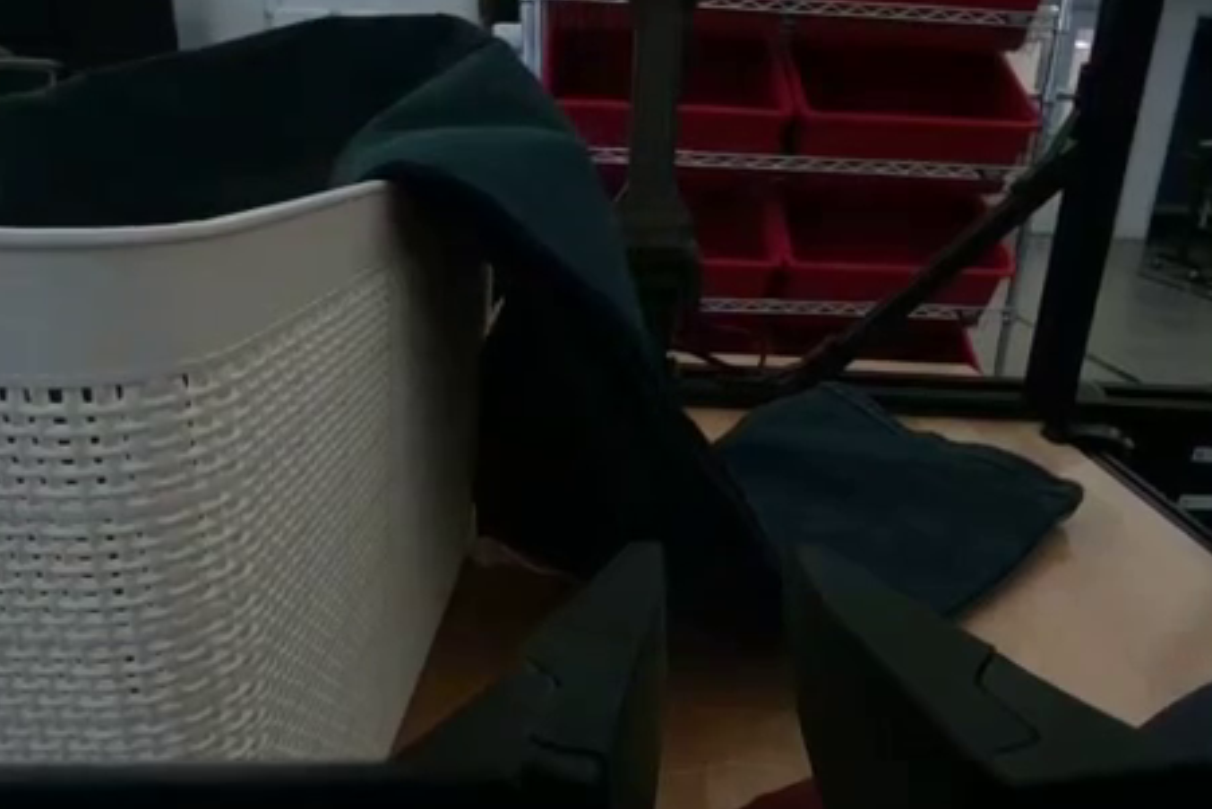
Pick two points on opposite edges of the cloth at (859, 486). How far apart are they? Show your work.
True size ~ 21.8 cm
Endpoints: (732, 435), (1029, 554)
Size in the image = sqrt((1029 - 732)**2 + (554 - 435)**2) = 320 px
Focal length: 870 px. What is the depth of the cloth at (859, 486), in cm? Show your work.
Distance from the camera = focal length * true size / size in the image = 870 * 21.8 / 320 = 59.3 cm
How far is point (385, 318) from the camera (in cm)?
26.9
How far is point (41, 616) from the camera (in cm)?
17.9
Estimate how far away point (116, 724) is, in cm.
19.0
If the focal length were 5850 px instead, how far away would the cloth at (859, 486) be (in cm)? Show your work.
Distance from the camera = focal length * true size / size in the image = 5850 * 21.8 / 320 = 398.5 cm
